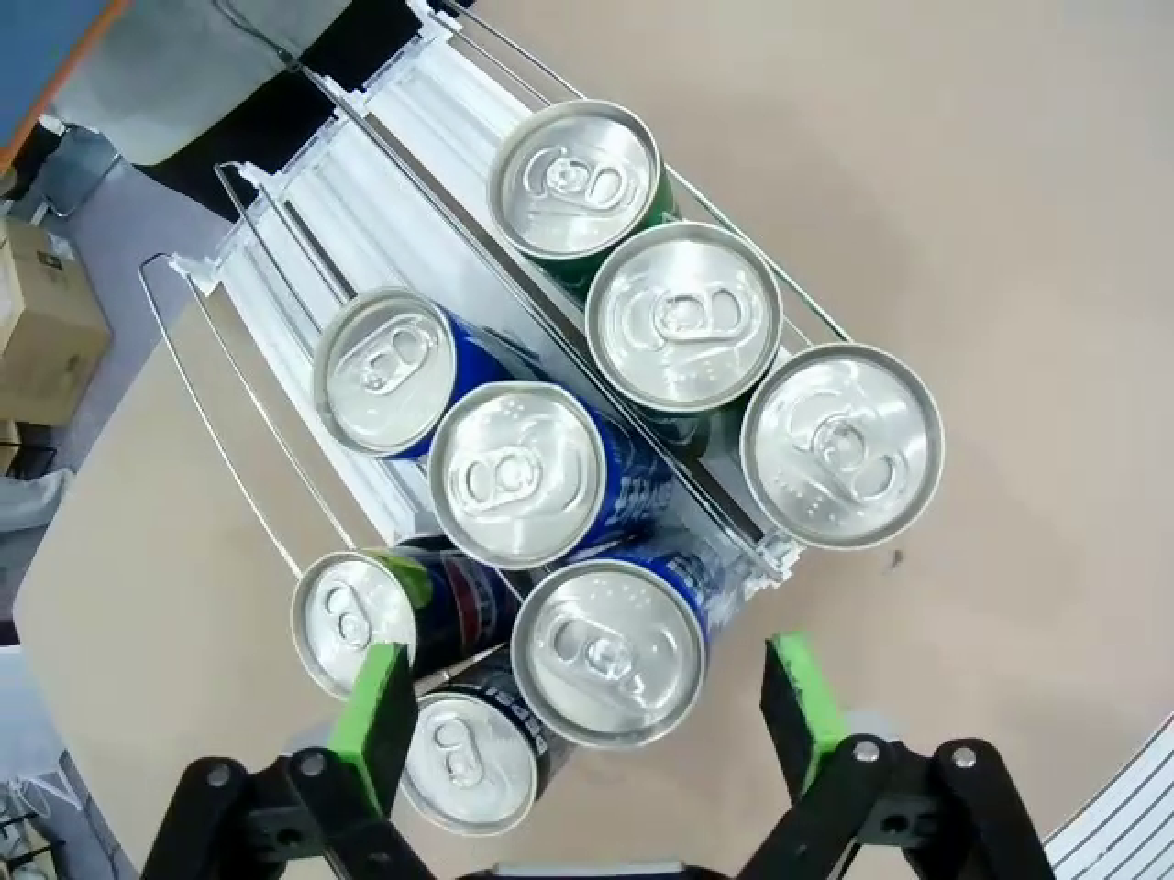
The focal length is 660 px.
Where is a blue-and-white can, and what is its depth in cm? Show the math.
Pixel: (540, 477)
Edges: (515, 382), (573, 550)
Size in pixels = √((573 − 515)² + (550 − 382)²) = 178 px
Physical size ≈ 4.8 cm
Distance = focal length × physical size ÷ size in pixels = 660 × 4.8 ÷ 178 = 17.8 cm
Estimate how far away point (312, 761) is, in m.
0.097
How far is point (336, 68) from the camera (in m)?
0.401
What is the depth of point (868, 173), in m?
0.292
